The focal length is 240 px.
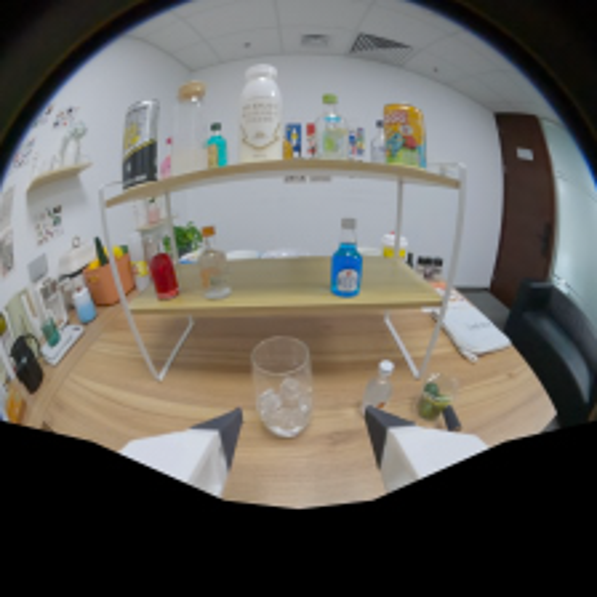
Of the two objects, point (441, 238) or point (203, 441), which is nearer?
point (203, 441)

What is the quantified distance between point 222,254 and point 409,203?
7.095 feet

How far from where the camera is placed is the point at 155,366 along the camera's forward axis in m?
0.395

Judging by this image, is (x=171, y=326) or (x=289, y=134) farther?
(x=289, y=134)

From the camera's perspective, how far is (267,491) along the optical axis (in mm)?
205

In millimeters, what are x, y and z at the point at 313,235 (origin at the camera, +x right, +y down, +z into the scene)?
(132, -586, 2063)

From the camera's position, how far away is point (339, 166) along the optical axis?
0.690ft

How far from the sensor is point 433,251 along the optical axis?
2123 mm

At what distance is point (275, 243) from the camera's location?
6.864ft

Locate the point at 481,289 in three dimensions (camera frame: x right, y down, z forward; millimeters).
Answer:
(2339, -142, 2300)

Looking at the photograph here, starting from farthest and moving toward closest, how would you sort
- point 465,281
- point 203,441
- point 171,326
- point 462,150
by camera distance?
point 465,281 → point 462,150 → point 171,326 → point 203,441

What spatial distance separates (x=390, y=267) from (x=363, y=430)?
0.280m

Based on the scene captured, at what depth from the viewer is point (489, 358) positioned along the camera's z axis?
0.373 m

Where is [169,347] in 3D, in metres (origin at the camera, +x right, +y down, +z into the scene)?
(-0.286, 0.106, 0.452)

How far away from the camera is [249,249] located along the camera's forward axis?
2110 millimetres

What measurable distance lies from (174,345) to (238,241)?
1.760m

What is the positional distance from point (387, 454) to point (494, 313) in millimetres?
2693

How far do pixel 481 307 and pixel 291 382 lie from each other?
2598 mm

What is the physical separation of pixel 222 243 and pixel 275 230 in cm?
52.3

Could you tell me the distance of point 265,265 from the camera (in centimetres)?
42.2

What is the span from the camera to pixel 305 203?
1.924 metres

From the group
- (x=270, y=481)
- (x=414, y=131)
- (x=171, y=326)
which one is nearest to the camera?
(x=414, y=131)

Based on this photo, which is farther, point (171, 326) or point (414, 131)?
point (171, 326)
